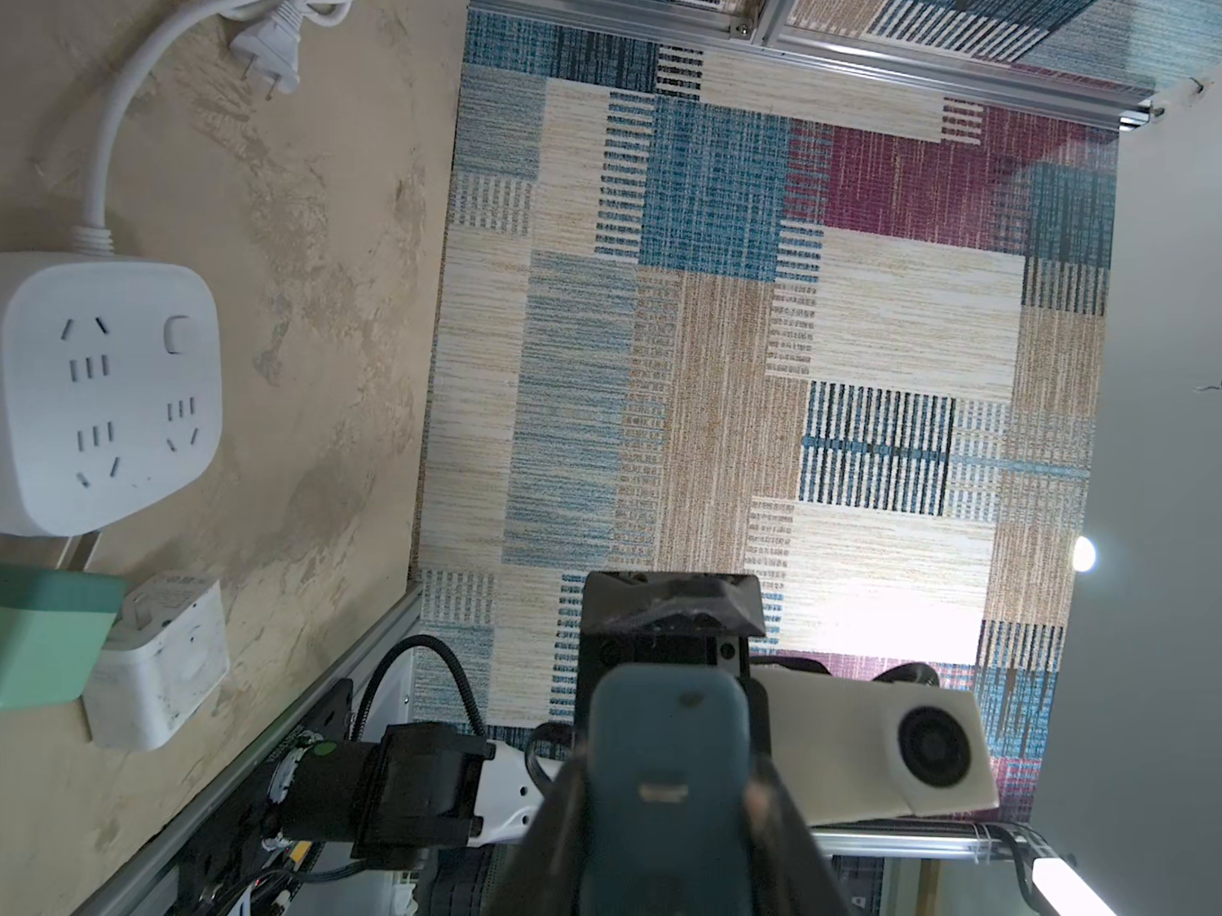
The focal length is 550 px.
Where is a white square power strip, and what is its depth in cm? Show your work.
Position in the image: (67, 347)
Edges: (69, 253), (69, 535)
Apparent size = 535 - 253 = 282 px
Real size ≈ 9.8 cm
Depth = focal length × real size / apparent size = 550 × 9.8 / 282 = 19.1 cm
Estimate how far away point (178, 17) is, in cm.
25.5
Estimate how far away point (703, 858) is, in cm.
8.6
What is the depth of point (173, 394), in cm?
24.7
